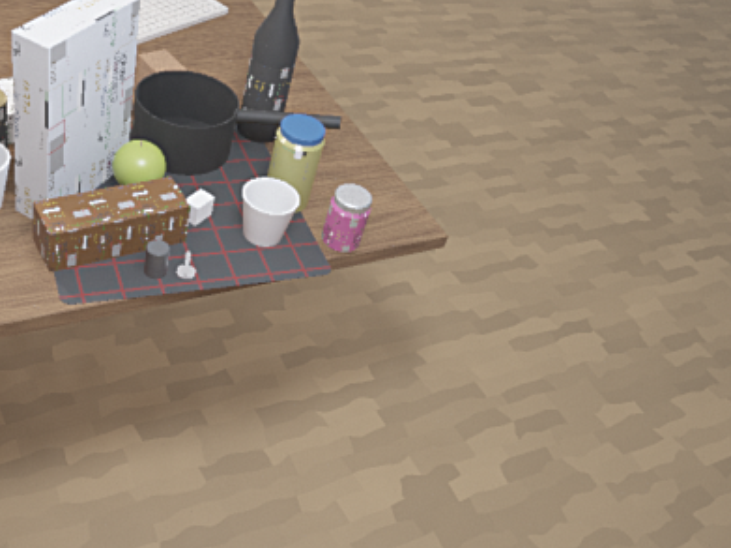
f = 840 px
Which sits closer to the camera, the cup located at [272, 201] or the box located at [109, 223], in this frame?
Answer:
the box
Distance of the cup located at [272, 201] relative to the box located at [109, 223]? Use feet.
Answer:
0.9 ft
Of point [664, 361] and point [258, 113], which is a longer way from the camera?
Answer:
point [664, 361]
Is point [23, 139] more than 8 ft from where the picture was taken? True or false?
Answer:
false
In three-dimensional space, how far apart are point [552, 354] and point [664, 361]? Use feet.
Answer:
1.1 ft
Give me the depth of point [300, 148]. Use feet.
Answer:
4.1 ft
In terms of distance to the camera, which is greater: point [552, 354] or point [255, 133]?
Answer:
point [552, 354]
How far into the scene is point [210, 6], counting from the camera? Use feet.
Answer:
5.7 ft
